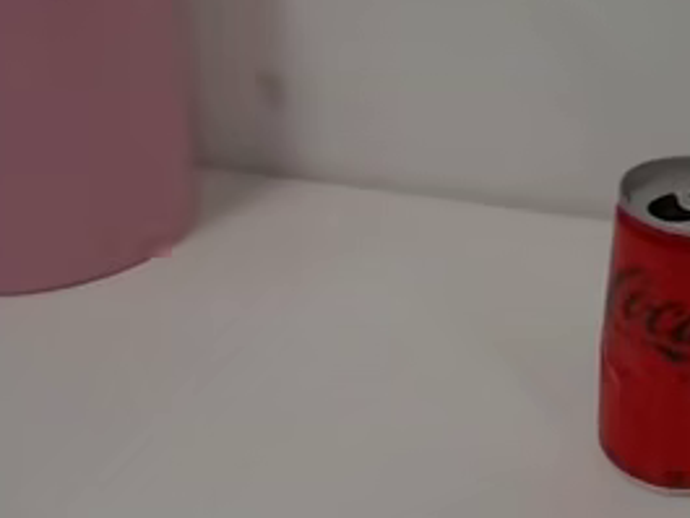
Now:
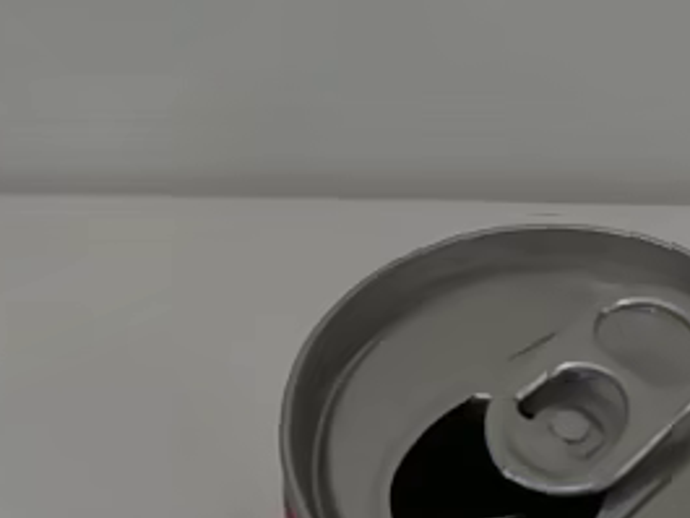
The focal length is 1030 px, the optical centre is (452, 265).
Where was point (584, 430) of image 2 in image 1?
out of view
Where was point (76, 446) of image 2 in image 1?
[483, 296]
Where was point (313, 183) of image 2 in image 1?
[609, 210]
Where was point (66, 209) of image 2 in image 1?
[475, 206]
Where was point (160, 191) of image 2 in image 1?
[524, 205]
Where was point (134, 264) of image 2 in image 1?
[510, 233]
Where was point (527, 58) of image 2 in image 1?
out of view
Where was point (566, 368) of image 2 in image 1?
out of view
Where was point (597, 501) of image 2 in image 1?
out of view
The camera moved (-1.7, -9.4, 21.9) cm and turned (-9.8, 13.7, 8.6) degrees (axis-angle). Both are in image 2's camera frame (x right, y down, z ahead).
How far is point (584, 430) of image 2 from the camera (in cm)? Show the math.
In image 1: out of view, so can't triangulate
Depth ≈ 9.2 cm
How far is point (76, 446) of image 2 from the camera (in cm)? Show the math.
In image 1: (483, 296)
Lens distortion: small
Without the rotation = (483, 296) rotated by (9.8, -13.7, -8.6) degrees = (224, 131)
Disparity in y = 131 - 446 = -315 px
Pixels from centre = 131 - 265 = -134 px
Depth = (focal length · move down - pixels from centre · move ahead) / disparity = (1030 · (-9.4) - (-134) · 21.9) / (-315) = (-9682 - (-2934.6)) / (-315) = -6747.4 / (-315) = 21.4 cm
